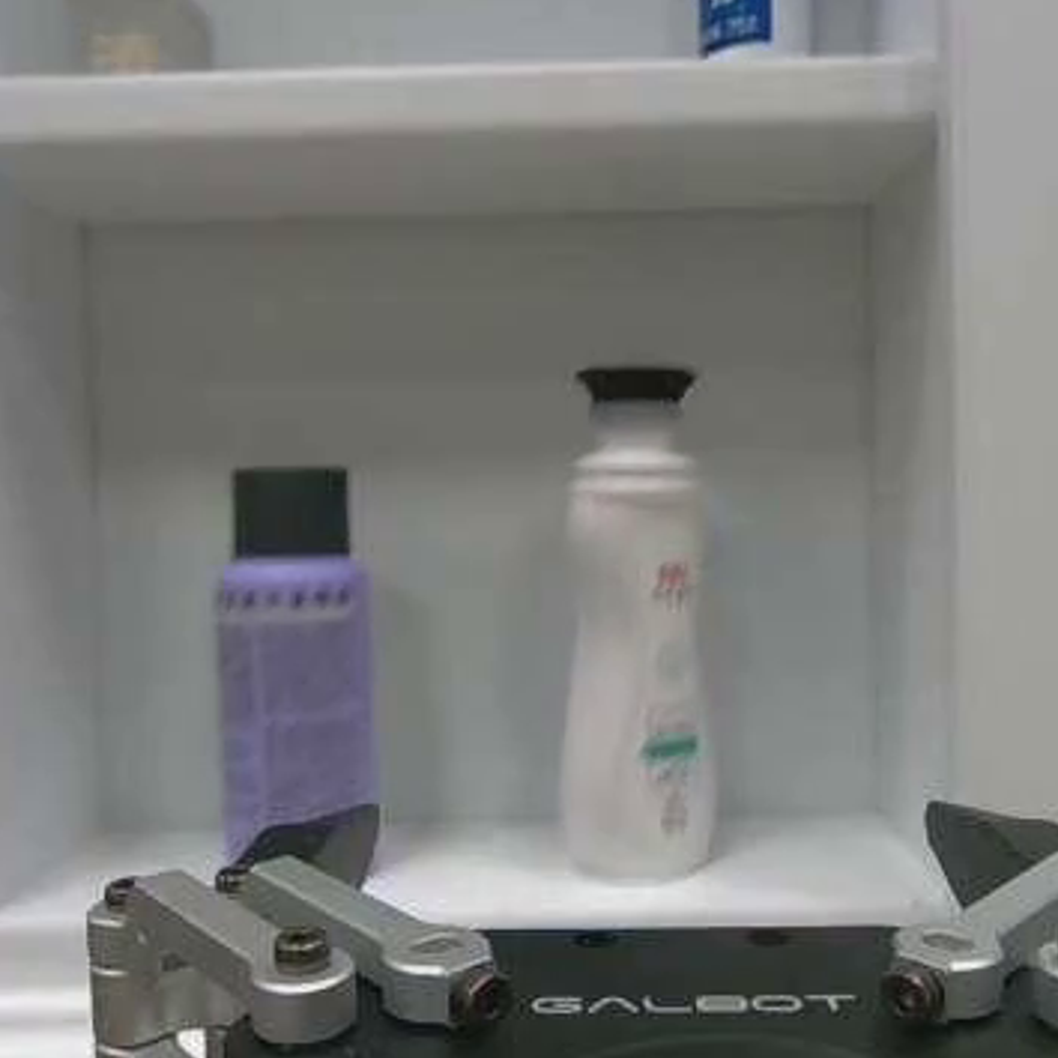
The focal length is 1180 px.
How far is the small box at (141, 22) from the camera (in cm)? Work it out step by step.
True span ≈ 3.8 cm
Endpoints: (70, 22), (207, 22)
Span in pixels = 207 - 70 = 137 px
Depth = focal length × true span / span in pixels = 1180 × 3.8 / 137 = 32.7 cm
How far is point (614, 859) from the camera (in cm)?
32.8
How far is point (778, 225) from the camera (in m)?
0.368
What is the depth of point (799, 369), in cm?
36.7
